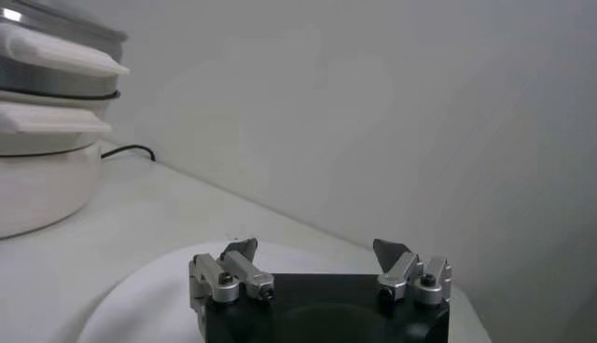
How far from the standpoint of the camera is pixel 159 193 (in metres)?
0.50

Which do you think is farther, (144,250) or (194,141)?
(194,141)

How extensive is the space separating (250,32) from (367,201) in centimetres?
36.5

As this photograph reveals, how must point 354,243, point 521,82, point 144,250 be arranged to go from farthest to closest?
point 354,243
point 521,82
point 144,250

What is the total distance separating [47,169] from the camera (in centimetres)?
29.7

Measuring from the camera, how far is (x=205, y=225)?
0.45m

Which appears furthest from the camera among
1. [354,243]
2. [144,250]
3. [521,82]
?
[354,243]

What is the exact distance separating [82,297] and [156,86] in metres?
0.45

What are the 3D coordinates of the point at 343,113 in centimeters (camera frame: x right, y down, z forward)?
(7.0, -10.0, 51.3)

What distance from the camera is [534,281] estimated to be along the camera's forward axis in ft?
1.58

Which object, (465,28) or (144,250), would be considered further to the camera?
(465,28)

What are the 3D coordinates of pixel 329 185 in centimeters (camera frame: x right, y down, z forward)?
(4.9, 2.2, 54.4)

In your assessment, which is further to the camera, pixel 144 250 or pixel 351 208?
pixel 351 208

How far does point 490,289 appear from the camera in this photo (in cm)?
50.2

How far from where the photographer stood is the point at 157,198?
478mm

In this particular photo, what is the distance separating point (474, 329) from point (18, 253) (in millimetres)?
539

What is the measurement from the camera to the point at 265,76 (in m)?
0.54

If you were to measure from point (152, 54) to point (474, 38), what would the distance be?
56.8 centimetres

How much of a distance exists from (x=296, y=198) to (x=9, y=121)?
1.334ft

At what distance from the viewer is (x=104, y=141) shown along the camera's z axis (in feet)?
2.13

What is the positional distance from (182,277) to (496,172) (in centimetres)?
46.1

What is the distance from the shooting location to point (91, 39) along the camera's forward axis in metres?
0.29

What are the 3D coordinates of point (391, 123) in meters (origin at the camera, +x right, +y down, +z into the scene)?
(0.145, -0.080, 0.495)
